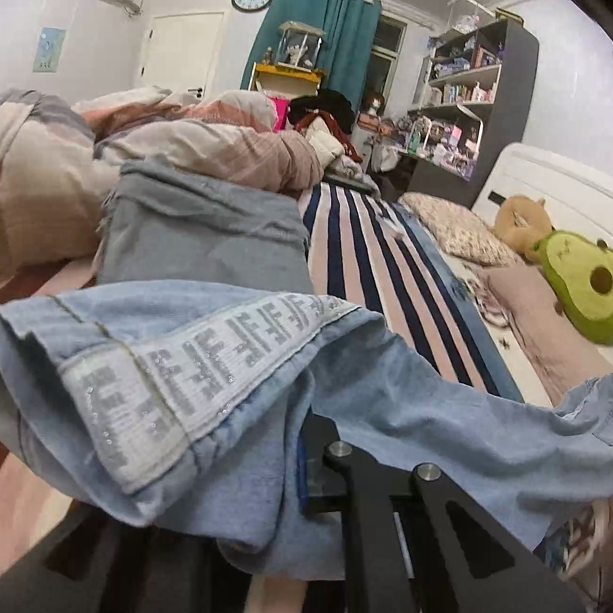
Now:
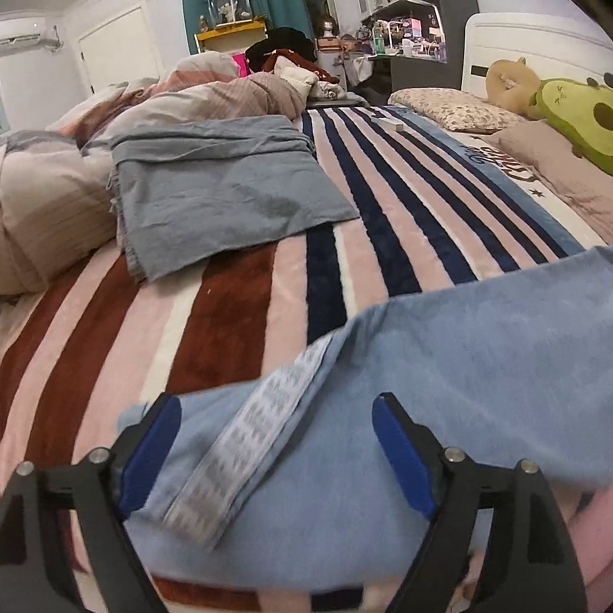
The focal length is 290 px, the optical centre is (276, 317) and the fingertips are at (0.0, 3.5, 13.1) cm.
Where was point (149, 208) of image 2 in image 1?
[131, 260]
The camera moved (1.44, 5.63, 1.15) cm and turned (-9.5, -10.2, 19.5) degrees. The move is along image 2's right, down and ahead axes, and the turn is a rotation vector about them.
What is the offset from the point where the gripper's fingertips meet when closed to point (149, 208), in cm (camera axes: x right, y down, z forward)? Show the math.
In image 1: (131, 260)
Lens distortion: too large to triangulate
Depth ≈ 27.0 cm
Right of the camera ≈ -13.5 cm
Down from the camera ≈ -11.5 cm
From the fingertips = (right, down, depth) - fingertips = (-13.5, -11.5, 27.0) - (0.0, 3.5, 13.1) = (-13.5, -15.0, 13.9) cm
Would the fingertips close on that exact spot? no
